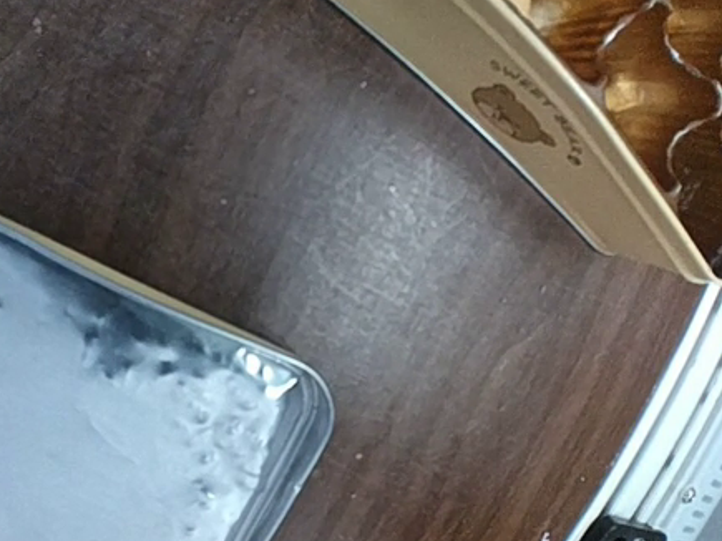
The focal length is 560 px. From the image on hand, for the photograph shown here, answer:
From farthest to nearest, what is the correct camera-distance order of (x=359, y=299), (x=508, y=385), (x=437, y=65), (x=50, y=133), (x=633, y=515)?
(x=633, y=515), (x=508, y=385), (x=359, y=299), (x=437, y=65), (x=50, y=133)

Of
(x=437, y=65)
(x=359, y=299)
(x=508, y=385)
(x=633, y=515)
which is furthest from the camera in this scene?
(x=633, y=515)

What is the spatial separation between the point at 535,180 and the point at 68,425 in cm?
16.8

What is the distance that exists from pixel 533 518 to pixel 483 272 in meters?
0.12

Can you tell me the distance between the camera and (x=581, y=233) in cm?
19.7

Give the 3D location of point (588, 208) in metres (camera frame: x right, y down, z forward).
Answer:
(0.074, -0.021, 0.171)

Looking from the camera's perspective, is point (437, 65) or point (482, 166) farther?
point (482, 166)

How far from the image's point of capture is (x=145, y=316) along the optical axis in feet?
0.49

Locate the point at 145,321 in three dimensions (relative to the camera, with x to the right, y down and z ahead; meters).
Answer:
(-0.061, 0.014, 0.149)

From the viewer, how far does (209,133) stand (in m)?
0.15

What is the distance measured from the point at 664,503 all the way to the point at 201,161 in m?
0.29

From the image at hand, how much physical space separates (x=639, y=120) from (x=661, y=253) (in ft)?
0.14

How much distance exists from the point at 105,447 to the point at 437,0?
0.15m

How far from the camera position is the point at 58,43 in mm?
128

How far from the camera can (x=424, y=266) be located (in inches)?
7.08

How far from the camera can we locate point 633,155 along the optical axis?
5.09 inches

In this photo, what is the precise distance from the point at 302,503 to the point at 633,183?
0.15 meters

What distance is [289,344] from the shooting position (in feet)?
0.56

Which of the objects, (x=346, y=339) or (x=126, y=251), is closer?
(x=126, y=251)

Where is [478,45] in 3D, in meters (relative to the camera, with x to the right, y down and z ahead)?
(0.029, -0.056, 0.130)

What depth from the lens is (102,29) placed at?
0.13 meters

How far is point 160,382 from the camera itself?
0.15m

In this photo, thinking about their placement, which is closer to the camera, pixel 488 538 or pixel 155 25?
pixel 155 25
